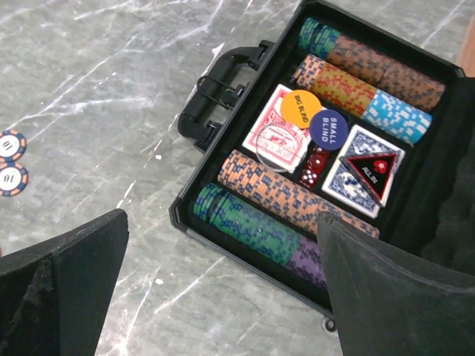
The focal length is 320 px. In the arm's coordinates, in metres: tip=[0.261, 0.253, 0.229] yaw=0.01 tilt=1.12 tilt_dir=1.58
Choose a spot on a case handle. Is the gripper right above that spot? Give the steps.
Case handle: pixel (214, 93)
Spot straight below the gripper: (226, 240)
Error right in the image: about -0.016 m
Error up in the image: about 0.175 m
Image right, in the arm's axes = (cos(yaw), sin(yaw)) = (cos(0.01), sin(0.01)) = (1.000, 0.010)
Image up, in the arm's axes = (-sin(yaw), cos(yaw)) = (-0.010, 1.000)
Move = error right * image right + error up * image up = -0.016 * (1.000, 0.010) + 0.175 * (-0.010, 1.000) = (-0.018, 0.175) m
New position = tip + move = (0.261, 0.253) + (-0.018, 0.175) = (0.243, 0.428) m
Distance to move = sqrt((-0.018)^2 + 0.175^2) = 0.176 m
Lined up (within 0.02 m)? 0.176 >= 0.02, so no
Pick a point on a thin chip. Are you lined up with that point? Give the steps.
Thin chip: pixel (10, 178)
Spot straight below the gripper: (226, 240)
Error right in the image: about -0.254 m
Error up in the image: about 0.072 m
Image right, in the arm's axes = (cos(yaw), sin(yaw)) = (cos(0.01), sin(0.01)) = (1.000, 0.010)
Image up, in the arm's axes = (-sin(yaw), cos(yaw)) = (-0.010, 1.000)
Move = error right * image right + error up * image up = -0.254 * (1.000, 0.010) + 0.072 * (-0.010, 1.000) = (-0.255, 0.069) m
New position = tip + move = (0.261, 0.253) + (-0.255, 0.069) = (0.006, 0.322) m
Distance to move = sqrt((-0.255)^2 + 0.069^2) = 0.264 m
Lined up (within 0.02 m)? 0.264 >= 0.02, so no
